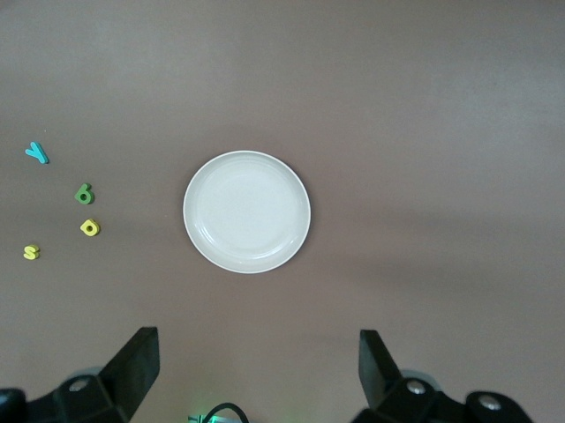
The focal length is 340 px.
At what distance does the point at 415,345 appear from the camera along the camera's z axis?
605 millimetres

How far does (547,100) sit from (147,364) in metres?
0.610

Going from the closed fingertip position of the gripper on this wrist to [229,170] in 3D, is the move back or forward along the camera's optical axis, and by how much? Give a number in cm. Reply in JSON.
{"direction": "forward", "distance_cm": 36.8}

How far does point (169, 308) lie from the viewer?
0.608 metres

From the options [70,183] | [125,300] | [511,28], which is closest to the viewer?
[511,28]

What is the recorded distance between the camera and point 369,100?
1.656ft

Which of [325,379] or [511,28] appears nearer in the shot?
[511,28]

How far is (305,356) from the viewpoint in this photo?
62.1cm

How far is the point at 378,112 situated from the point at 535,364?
53.0 cm

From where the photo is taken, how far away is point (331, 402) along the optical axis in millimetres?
645

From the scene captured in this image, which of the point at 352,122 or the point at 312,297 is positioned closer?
the point at 352,122

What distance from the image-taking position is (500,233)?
0.548 metres

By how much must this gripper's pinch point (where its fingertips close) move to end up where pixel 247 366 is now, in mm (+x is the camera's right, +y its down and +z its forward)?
(-58, 225, 468)

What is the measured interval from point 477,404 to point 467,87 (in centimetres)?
51.1

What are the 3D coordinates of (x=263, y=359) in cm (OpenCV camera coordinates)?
(-3.9, 27.1, 62.7)

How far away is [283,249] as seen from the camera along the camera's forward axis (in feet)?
1.835

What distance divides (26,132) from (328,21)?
19.51 inches

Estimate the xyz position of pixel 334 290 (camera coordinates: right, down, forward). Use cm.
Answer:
(8.4, 13.3, 58.5)

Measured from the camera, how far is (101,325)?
2.045 feet

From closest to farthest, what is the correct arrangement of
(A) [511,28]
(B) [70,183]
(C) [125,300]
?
(A) [511,28]
(B) [70,183]
(C) [125,300]

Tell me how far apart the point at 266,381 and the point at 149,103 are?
1.729 ft

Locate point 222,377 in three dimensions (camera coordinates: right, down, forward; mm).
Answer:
(-116, 311, 640)

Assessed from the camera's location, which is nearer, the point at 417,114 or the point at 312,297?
the point at 417,114

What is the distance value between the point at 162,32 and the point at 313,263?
423 mm

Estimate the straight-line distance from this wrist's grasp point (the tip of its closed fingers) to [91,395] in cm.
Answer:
7.8

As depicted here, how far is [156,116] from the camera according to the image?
52.3cm

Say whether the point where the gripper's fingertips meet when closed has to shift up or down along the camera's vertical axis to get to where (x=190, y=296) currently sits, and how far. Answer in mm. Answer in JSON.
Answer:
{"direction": "down", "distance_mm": 88}
